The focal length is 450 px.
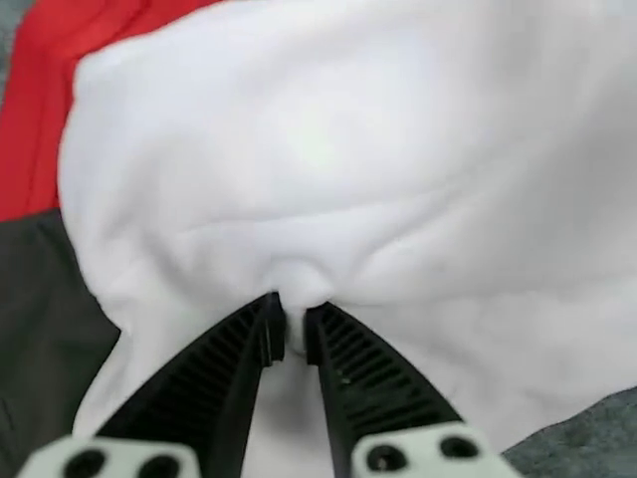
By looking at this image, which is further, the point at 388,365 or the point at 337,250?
the point at 337,250

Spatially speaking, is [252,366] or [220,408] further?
[252,366]

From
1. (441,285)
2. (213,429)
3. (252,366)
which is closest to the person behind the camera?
(213,429)

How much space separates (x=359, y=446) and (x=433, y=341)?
75mm

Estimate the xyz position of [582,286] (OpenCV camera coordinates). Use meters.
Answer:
(0.088, 0.016, 0.144)

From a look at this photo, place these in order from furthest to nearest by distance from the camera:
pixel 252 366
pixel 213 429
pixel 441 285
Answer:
pixel 441 285
pixel 252 366
pixel 213 429

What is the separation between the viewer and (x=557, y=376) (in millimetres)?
148

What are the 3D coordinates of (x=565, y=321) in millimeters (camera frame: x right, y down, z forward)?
(83, 28, 146)

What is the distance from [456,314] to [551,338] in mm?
31

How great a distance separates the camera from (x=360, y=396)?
99mm

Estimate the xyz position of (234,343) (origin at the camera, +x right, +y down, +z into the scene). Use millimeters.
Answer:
(-19, 28, 118)

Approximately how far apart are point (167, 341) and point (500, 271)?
0.355ft

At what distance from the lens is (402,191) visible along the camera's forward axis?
0.14m

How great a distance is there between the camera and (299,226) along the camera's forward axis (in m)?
0.14

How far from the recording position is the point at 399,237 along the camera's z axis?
0.14m

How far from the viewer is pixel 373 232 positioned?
5.42 inches

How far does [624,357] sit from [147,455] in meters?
0.14

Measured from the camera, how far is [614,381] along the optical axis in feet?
0.48

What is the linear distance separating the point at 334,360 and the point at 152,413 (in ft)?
0.14

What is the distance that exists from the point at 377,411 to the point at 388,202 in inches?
2.47

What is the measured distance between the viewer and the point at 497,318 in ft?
0.48

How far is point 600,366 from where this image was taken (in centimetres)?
14.6

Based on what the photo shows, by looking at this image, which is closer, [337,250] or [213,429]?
[213,429]
